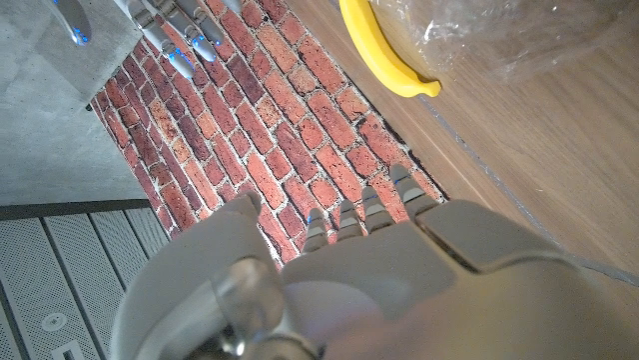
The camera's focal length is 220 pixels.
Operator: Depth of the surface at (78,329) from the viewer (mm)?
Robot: The camera is 1056 mm from the surface at (78,329).
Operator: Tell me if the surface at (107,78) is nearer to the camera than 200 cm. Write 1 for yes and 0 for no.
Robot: 1
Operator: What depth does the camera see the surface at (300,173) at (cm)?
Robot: 68.1 cm, roughly.
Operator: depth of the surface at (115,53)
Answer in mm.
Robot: About 883 mm.
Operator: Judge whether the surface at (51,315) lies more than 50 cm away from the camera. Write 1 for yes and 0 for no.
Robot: 1
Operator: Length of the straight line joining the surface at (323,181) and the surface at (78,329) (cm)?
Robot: roughly 137.4 cm
